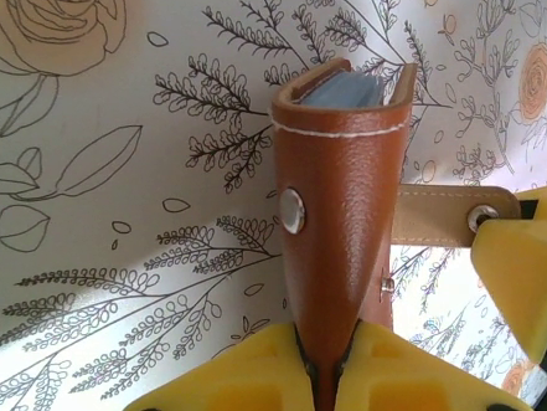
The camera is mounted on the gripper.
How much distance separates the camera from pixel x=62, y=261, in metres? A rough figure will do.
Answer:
Around 0.10 m.
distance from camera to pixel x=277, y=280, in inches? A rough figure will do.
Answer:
I'd estimate 6 in.
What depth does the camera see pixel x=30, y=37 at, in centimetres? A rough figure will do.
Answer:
9 cm or so.
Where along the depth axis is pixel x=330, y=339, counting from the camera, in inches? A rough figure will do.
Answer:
It's 3 in away.
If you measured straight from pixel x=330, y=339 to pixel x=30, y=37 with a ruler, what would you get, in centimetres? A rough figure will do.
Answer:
Best guess: 7 cm.
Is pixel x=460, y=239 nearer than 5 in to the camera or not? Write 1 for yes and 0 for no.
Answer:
0
